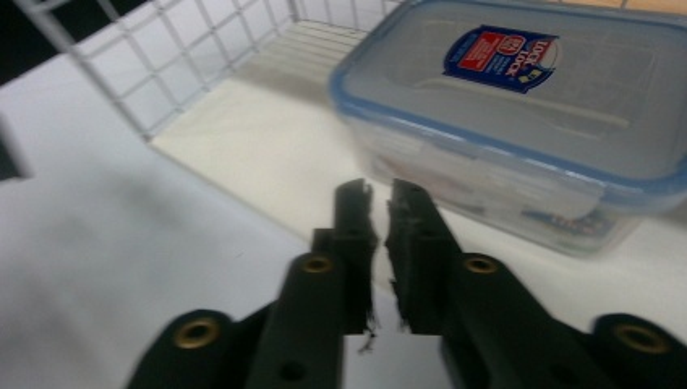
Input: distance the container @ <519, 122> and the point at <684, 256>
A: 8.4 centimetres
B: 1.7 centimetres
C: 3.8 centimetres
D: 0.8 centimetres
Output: A
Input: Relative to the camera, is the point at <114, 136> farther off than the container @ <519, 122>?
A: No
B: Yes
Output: B
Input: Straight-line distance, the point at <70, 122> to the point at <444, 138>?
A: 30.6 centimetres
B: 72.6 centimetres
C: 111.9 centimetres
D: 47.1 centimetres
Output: A
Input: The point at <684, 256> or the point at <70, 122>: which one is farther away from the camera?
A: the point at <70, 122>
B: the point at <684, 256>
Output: A
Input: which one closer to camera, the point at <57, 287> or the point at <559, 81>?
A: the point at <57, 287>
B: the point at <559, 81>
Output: B
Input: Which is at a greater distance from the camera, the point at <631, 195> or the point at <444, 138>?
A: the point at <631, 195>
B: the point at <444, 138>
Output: B
